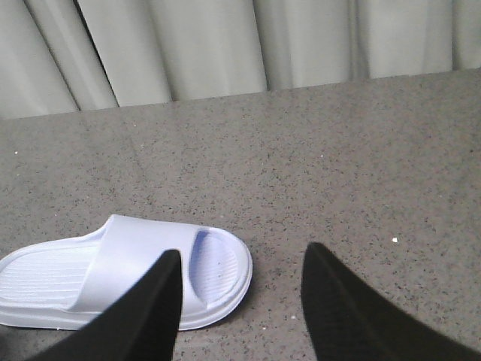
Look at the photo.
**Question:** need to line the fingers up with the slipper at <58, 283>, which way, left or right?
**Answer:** left

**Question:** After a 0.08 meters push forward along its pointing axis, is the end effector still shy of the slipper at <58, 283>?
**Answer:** yes

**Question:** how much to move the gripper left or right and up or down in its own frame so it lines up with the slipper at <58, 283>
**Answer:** left 0.159 meters; down 0.133 meters

